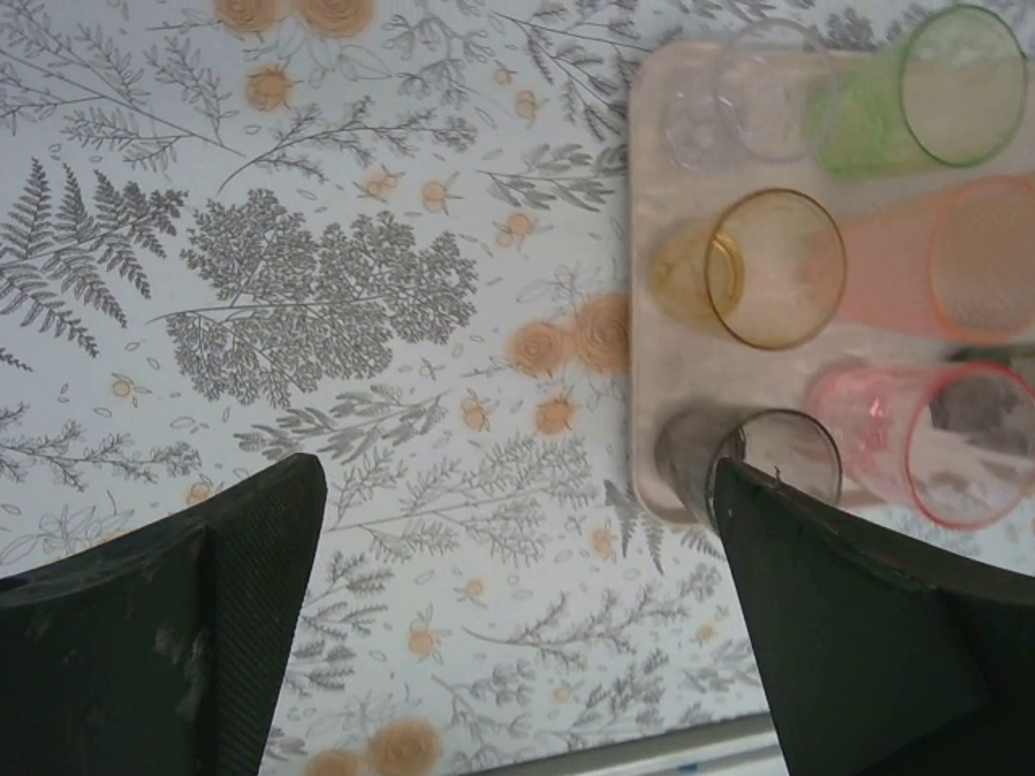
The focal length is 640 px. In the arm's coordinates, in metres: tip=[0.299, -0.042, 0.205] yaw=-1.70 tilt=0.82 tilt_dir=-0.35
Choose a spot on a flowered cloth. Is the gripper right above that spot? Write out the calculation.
Flowered cloth: at (324, 291)
Going straight down, the gripper lands at: (438, 397)
Gap right in the image ~ -0.058 m
Gap up in the image ~ 0.056 m
Image right, in the arm's axes = (cos(yaw), sin(yaw)) = (cos(-1.70), sin(-1.70)) = (-0.129, -0.992)
Image up, in the arm's axes = (-sin(yaw), cos(yaw)) = (0.992, -0.129)
Move = gap right * image right + gap up * image up = -0.058 * (-0.129, -0.992) + 0.056 * (0.992, -0.129) = (0.063, 0.050) m
Goal = tip + move = (0.299, -0.042) + (0.063, 0.050) = (0.362, 0.008) m
Length of the move = sqrt(0.063**2 + 0.050**2) = 0.080 m
Lined up (within 0.02 m)? 0.080 >= 0.02, so no
